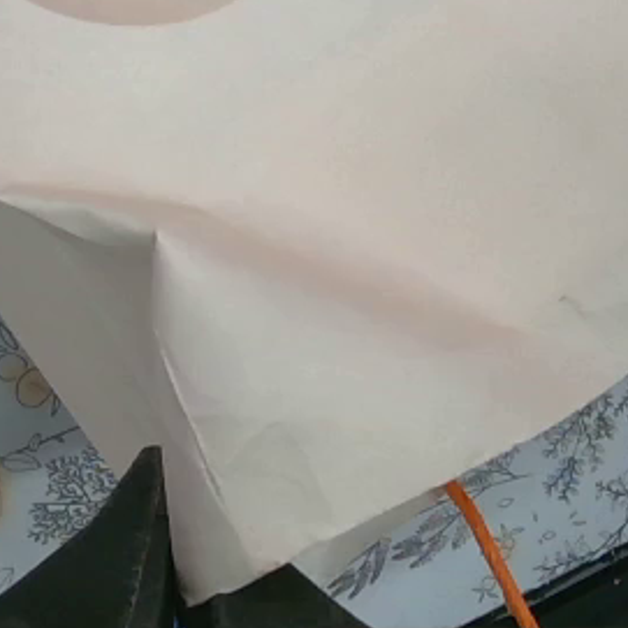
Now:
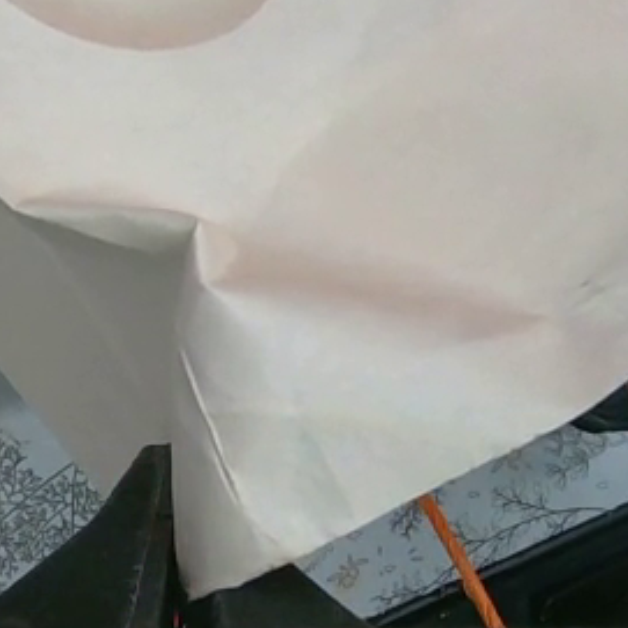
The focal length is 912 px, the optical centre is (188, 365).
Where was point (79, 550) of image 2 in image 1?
on the gripper
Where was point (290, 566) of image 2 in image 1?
on the gripper
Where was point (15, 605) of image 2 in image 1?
on the gripper
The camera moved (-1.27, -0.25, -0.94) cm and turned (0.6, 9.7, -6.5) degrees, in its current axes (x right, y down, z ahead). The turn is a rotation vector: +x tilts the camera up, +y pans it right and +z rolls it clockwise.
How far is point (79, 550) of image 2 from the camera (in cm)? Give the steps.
In image 1: it moves with the camera, so can't triangulate
Depth ≈ 9.9 cm
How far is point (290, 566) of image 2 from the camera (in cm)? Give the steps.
In image 1: it moves with the camera, so can't triangulate
Depth ≈ 9.6 cm
